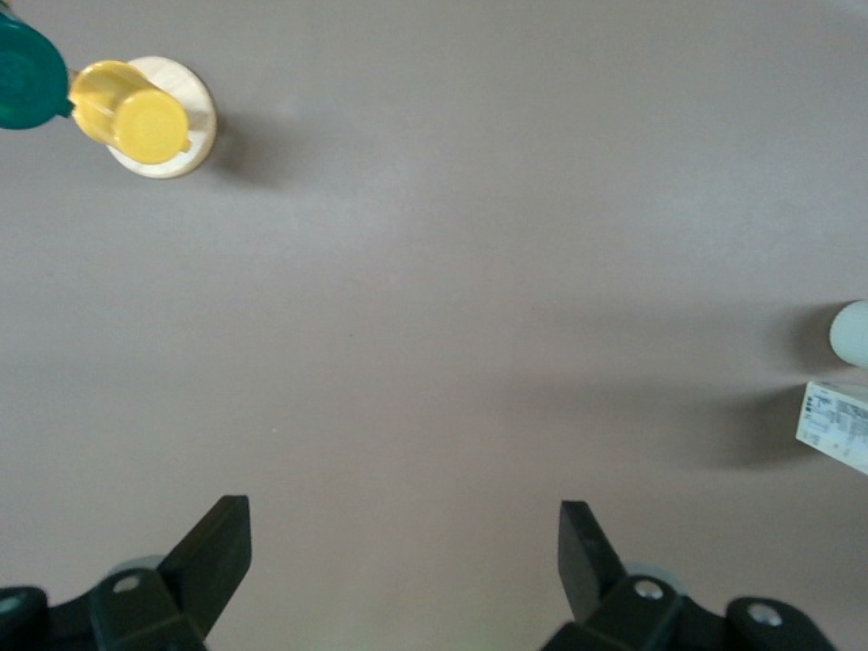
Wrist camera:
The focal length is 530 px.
fingertip distance (the green cap @ x=34, y=77) ... 37.6 centimeters.
